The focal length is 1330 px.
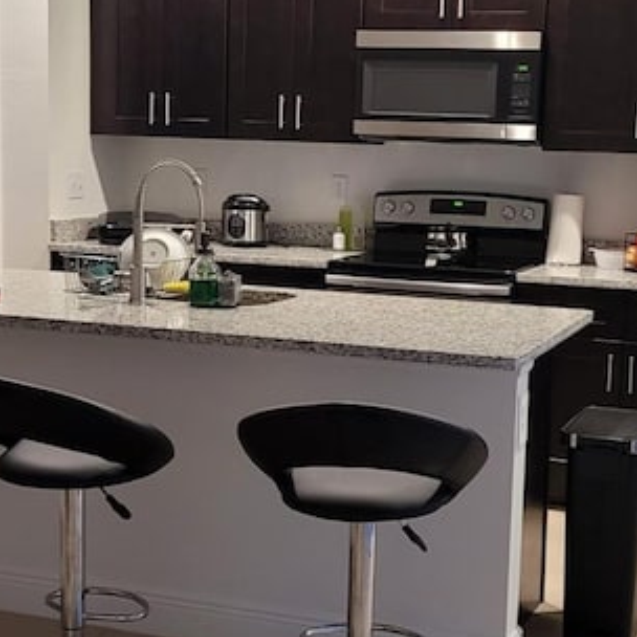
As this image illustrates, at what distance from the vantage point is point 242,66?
5.69 meters

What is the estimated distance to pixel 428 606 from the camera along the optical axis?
344cm

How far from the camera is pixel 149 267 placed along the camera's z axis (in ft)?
13.0

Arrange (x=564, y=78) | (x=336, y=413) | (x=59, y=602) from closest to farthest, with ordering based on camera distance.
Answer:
(x=336, y=413) < (x=59, y=602) < (x=564, y=78)

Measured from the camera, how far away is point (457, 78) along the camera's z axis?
5305mm

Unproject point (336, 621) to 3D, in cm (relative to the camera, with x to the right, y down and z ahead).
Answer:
(5, 81, 355)

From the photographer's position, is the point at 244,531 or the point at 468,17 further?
the point at 468,17

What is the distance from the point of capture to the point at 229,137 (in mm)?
5765

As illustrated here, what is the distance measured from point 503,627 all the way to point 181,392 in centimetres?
107

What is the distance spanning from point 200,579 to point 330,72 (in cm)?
258

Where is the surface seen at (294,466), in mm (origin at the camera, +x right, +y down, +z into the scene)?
(-49, 304, 2731)

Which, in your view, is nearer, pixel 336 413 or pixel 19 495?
pixel 336 413

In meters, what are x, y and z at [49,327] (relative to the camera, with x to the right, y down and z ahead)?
(-0.69, 0.03, 3.48)

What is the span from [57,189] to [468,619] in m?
3.14

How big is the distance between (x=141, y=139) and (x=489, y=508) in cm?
342

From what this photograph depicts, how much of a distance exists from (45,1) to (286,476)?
11.3 feet

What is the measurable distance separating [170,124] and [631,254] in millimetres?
2077

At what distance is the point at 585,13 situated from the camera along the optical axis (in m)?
5.12

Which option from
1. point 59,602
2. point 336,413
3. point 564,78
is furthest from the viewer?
point 564,78

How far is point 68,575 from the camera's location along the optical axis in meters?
3.14

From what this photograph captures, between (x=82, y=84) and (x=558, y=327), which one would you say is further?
(x=82, y=84)

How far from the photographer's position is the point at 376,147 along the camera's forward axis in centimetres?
587

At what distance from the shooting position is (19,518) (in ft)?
12.8
